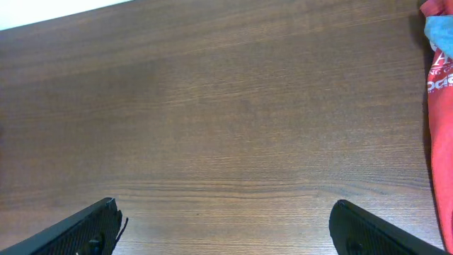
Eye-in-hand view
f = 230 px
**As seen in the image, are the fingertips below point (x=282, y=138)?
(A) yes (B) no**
(A) yes

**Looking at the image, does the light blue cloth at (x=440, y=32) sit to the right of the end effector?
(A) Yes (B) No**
(A) Yes

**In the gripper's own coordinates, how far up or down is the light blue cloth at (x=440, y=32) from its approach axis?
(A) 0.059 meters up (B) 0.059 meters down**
(A) 0.059 meters up

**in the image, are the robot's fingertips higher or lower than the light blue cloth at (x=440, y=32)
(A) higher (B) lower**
(B) lower

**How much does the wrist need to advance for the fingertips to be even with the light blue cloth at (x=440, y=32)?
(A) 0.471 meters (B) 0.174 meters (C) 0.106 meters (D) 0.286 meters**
(D) 0.286 meters

